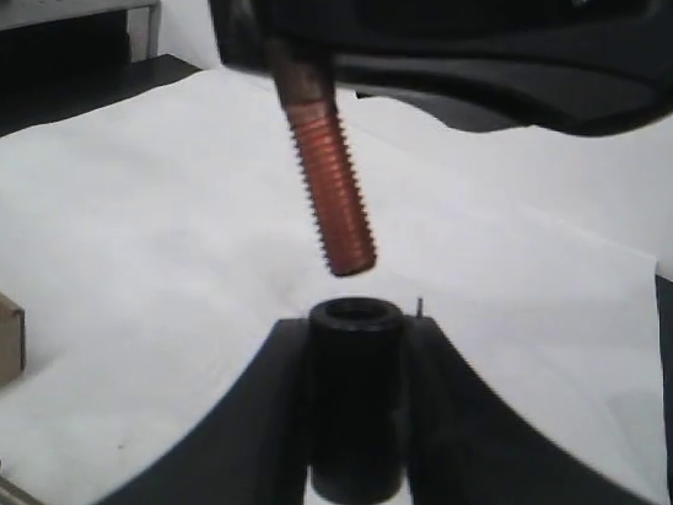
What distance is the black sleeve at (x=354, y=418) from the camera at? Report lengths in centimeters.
Somewhere near 10.6 cm.

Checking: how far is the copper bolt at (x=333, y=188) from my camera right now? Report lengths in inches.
4.2 in.

